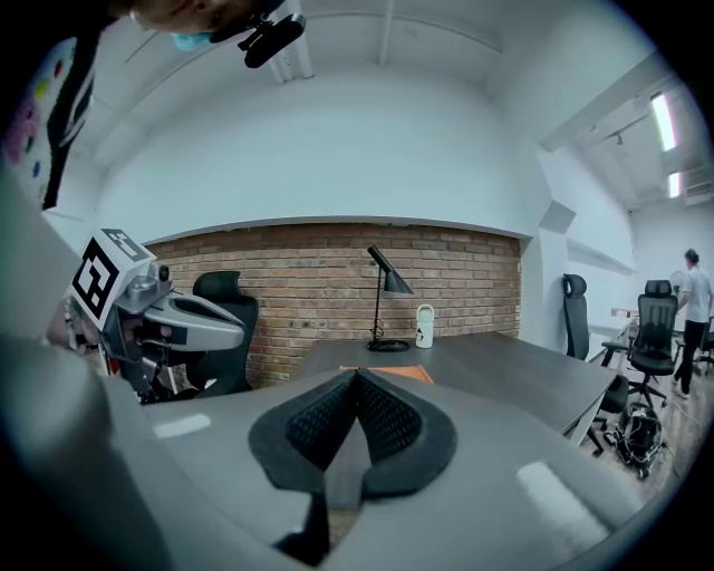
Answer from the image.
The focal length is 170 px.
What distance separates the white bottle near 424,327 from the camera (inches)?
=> roughly 32.1 inches
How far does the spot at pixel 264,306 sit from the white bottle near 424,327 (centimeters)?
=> roughly 93.0 centimeters
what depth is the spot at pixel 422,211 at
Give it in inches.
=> roughly 33.0 inches
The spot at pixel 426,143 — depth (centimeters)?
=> roughly 84.2 centimeters
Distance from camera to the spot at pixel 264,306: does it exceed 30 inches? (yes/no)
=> yes
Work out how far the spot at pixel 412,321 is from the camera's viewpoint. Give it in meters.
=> roughly 0.972 meters
